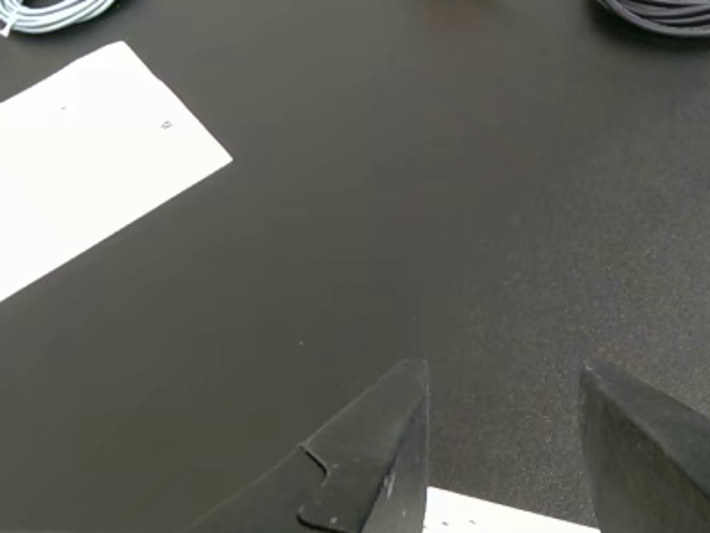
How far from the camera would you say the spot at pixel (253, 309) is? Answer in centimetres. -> Estimated at 40.6 centimetres.
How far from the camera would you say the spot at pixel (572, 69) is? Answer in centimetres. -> Estimated at 47.1 centimetres.
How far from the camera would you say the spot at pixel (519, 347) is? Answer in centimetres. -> Estimated at 35.2 centimetres.
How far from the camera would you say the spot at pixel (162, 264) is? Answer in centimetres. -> Estimated at 44.4 centimetres.
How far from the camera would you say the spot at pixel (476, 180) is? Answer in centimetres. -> Estimated at 42.8 centimetres.
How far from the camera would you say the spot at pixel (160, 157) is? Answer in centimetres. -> Estimated at 50.5 centimetres.
